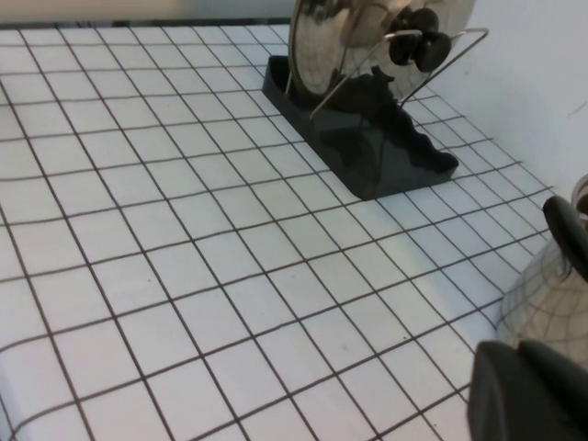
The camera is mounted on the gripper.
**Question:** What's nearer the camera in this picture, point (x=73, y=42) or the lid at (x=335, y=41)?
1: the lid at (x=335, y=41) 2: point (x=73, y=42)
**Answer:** 1

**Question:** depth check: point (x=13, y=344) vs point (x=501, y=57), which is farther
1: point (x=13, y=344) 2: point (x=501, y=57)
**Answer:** 2

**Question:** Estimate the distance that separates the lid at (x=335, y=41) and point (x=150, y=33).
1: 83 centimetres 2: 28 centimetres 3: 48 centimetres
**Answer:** 2

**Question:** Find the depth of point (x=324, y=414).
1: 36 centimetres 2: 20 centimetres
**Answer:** 1

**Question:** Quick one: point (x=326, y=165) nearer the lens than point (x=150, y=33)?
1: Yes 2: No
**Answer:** 1

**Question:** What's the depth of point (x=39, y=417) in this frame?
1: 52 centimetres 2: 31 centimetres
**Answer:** 2

